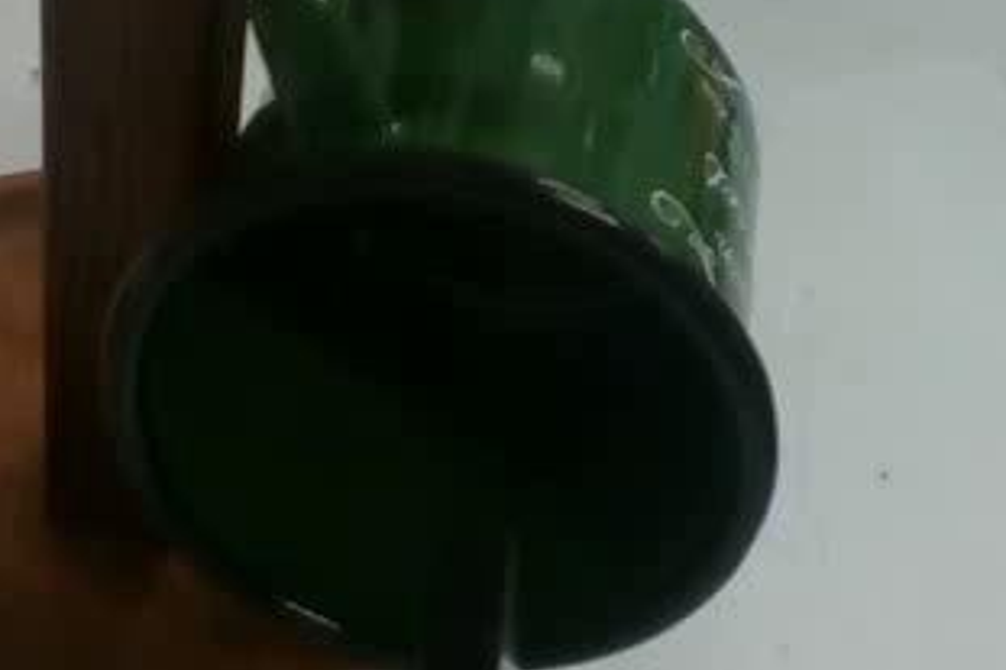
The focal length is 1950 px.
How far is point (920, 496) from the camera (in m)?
0.396
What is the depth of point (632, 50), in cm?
27.7
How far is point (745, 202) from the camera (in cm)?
28.9
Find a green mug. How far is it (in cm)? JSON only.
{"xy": [448, 312], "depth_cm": 31.2}
